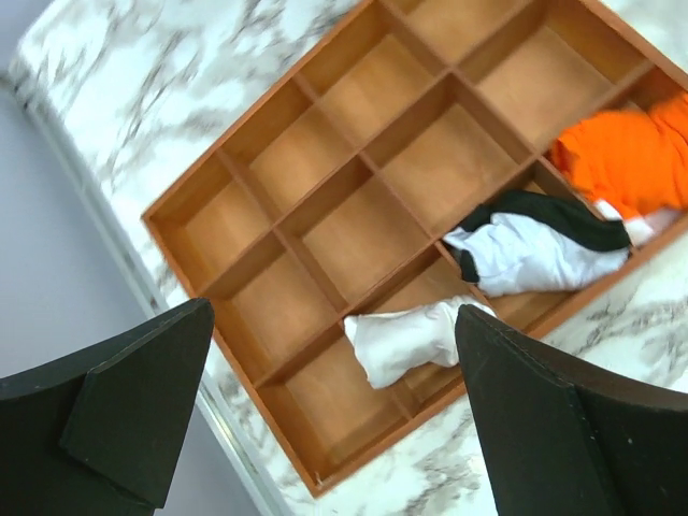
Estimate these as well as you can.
- right shift needed to reach the cream white garment at (519, 253)?
- yep
- remaining end effector advance to the cream white garment at (519, 253)? Roughly is fine. Answer in a sentence.
- Counting only the direction the gripper points, the cream white garment at (519, 253) is ahead of the jaw tips by 0.09 meters.
